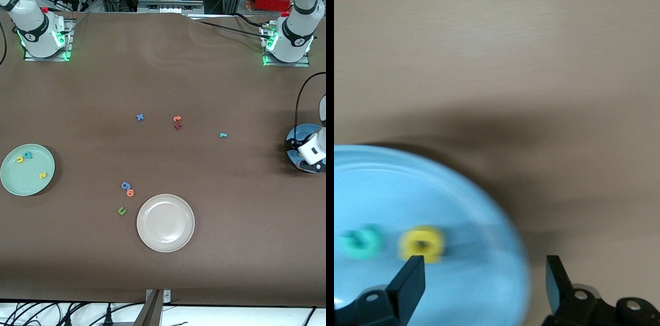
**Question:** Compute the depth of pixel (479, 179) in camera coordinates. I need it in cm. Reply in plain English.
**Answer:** As far as I can tell, pixel (479, 179) is 17.7 cm from the camera.

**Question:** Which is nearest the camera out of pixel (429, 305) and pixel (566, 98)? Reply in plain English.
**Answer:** Of pixel (566, 98) and pixel (429, 305), the one nearer the lens is pixel (566, 98).

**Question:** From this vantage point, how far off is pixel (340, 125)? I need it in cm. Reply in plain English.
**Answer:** From where the picture was taken, pixel (340, 125) is about 16.3 cm away.

